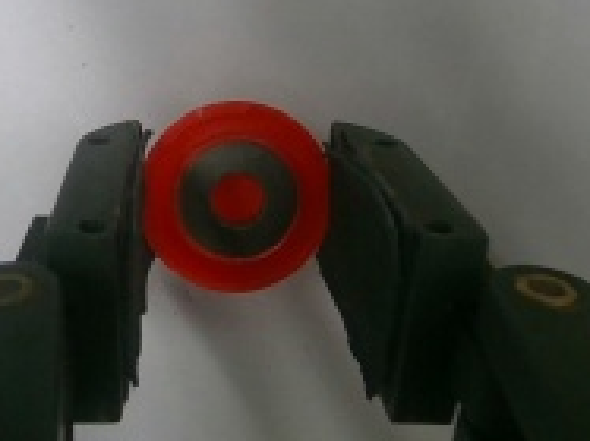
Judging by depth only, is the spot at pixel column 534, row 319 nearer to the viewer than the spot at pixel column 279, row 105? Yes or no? yes
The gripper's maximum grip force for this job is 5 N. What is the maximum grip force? The maximum grip force is 5 N.
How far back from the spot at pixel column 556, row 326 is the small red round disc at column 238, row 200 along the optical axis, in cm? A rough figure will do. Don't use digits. two centimetres
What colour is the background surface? Light grey
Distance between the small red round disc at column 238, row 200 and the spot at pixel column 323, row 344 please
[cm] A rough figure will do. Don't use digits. five centimetres
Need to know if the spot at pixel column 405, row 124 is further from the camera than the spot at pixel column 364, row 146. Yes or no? yes
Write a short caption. Red round object between dark gripper jaws
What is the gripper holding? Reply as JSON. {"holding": "round red object with a dark ring"}
